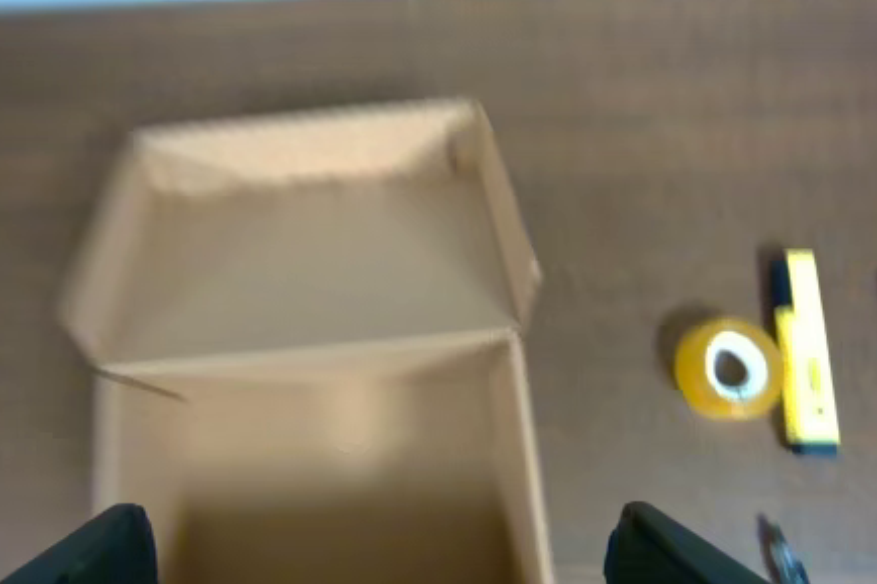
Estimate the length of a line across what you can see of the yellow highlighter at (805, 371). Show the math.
Real size ≈ 11.7 cm
Opposite edges: (792, 249), (814, 454)
Apparent size = √((814 - 792)² + (454 - 249)²) = 206 px
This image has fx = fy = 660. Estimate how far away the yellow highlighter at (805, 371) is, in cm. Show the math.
Distance from the camera = focal length × real size / apparent size = 660 × 11.7 / 206 = 37.5 cm
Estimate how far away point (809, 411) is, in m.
0.36
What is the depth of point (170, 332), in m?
0.32
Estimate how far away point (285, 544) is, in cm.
37.3
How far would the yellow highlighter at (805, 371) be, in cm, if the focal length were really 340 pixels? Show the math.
Distance from the camera = focal length × real size / apparent size = 340 × 11.7 / 206 = 19.3 cm
